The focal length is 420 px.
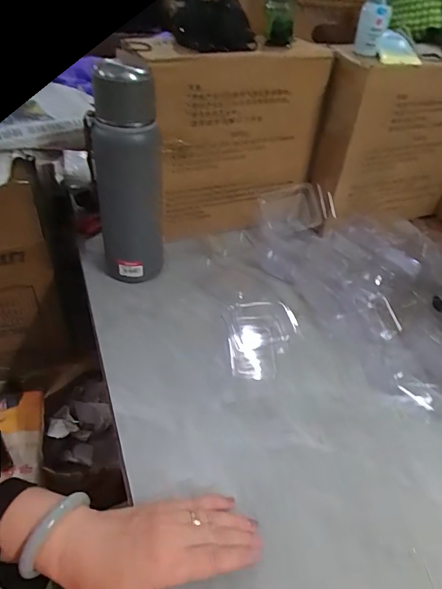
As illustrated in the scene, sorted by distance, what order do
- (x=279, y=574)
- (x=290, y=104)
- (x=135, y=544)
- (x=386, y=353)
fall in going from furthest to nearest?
1. (x=290, y=104)
2. (x=386, y=353)
3. (x=279, y=574)
4. (x=135, y=544)

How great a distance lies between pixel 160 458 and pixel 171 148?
0.400 meters

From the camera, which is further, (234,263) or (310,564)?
(234,263)

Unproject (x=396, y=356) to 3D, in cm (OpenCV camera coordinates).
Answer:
(22.1, 7.8, 52.7)

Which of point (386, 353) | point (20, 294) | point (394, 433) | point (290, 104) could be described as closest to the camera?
point (394, 433)

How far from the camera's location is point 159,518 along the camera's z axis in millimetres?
334

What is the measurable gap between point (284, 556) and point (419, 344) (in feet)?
1.022

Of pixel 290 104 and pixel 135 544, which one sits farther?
pixel 290 104

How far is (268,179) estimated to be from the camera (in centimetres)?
69.0

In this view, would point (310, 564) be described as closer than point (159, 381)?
Yes

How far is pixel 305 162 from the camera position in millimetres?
693

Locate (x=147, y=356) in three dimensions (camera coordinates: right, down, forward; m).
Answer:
(-0.092, 0.078, 0.526)

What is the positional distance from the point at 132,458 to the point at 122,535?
0.096 metres

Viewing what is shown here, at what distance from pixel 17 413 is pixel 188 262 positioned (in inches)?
15.67

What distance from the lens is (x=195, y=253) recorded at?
67.7 centimetres

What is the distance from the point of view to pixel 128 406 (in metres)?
0.459

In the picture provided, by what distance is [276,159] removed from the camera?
0.677 metres

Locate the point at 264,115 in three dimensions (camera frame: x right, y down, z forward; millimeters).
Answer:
(66, -267, 624)

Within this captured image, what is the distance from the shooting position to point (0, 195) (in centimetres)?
64.2

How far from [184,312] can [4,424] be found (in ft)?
1.267

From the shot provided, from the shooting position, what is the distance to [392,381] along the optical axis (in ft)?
1.652

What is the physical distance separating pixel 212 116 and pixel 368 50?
0.246 m

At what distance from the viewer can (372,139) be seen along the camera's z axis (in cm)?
63.3
